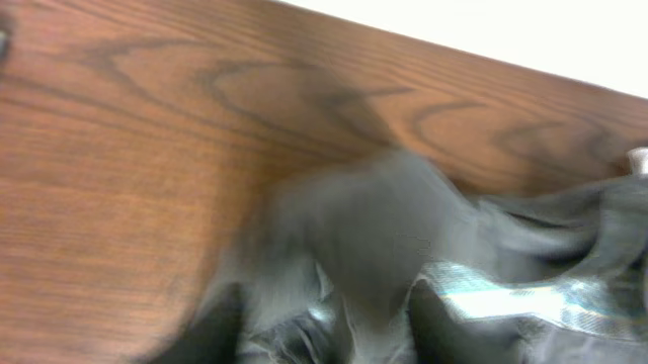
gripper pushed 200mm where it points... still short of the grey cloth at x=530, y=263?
No
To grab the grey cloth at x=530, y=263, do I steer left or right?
Right.
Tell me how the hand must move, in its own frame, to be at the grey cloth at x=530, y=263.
Right 191mm, then down 132mm, then forward 173mm.
